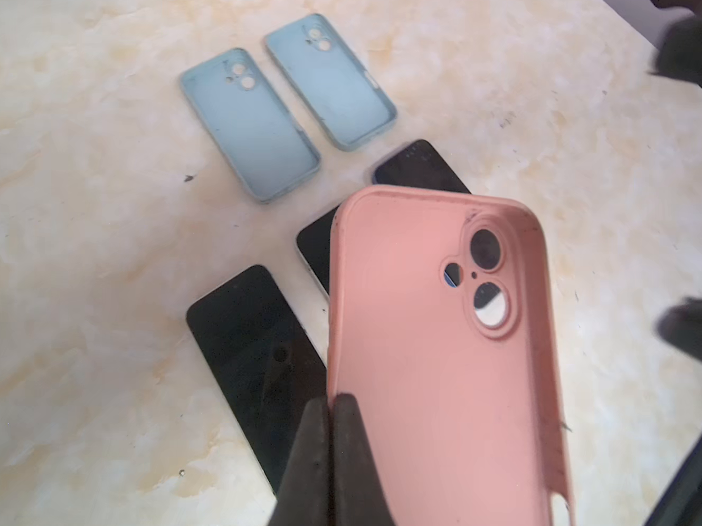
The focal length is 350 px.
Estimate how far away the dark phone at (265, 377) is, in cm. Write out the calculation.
True size ~ 7.1 cm
Edge pixels: (226, 398), (316, 351)
Size in pixels = sqrt((316 - 226)**2 + (398 - 351)**2) = 102 px
Depth = focal length * true size / size in pixels = 350 * 7.1 / 102 = 24.4 cm
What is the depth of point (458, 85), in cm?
38.8
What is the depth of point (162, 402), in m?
0.250
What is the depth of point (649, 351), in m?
0.306
